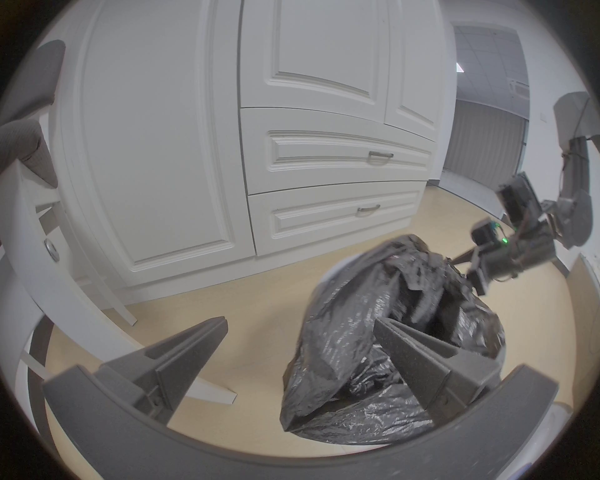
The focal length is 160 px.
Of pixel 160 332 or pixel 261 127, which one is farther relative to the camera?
pixel 160 332

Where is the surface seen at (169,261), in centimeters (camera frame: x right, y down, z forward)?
(-33.5, 5.5, 34.5)

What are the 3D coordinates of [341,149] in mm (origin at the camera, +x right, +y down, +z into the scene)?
(106, -232, 374)

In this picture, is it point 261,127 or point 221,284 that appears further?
point 221,284

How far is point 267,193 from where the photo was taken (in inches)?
14.44

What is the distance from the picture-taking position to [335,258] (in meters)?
0.576

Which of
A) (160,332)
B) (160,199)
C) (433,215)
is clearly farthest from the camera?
(433,215)

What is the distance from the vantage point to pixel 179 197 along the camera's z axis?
28.4 cm

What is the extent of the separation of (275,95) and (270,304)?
19.38 inches

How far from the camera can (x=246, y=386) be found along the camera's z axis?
250 mm

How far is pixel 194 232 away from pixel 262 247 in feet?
0.598

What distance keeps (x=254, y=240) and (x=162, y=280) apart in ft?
0.974

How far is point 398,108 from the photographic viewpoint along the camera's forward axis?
0.362 meters

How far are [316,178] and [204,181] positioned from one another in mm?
261

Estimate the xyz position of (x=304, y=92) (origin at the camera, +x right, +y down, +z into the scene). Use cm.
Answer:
(1.0, -31.2, 26.5)

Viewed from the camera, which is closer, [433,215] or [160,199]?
[160,199]

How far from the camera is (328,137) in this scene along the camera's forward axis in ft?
1.135

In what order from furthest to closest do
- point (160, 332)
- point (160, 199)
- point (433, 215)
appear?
1. point (433, 215)
2. point (160, 332)
3. point (160, 199)

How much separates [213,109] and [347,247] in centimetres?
59.8

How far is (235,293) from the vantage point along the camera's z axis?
0.442 meters

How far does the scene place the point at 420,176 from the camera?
57.7 cm

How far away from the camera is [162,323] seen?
1.091 ft

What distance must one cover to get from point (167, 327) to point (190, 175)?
1.293 feet
